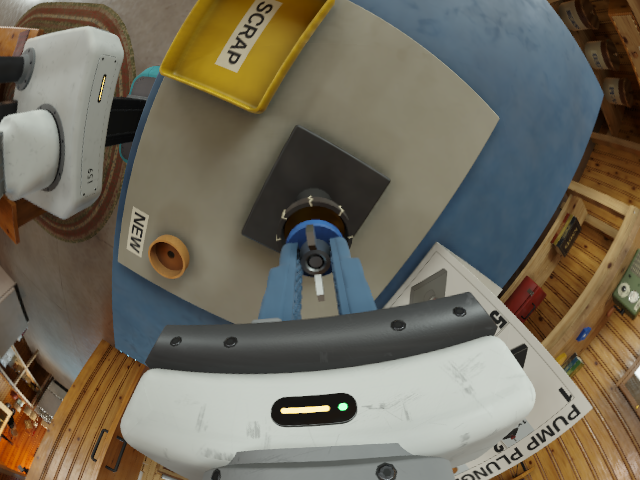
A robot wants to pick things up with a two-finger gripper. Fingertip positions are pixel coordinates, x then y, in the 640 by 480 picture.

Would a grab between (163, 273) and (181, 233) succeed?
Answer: Yes

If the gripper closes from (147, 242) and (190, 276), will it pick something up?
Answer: Yes

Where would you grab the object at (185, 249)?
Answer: [[151, 232], [191, 275]]

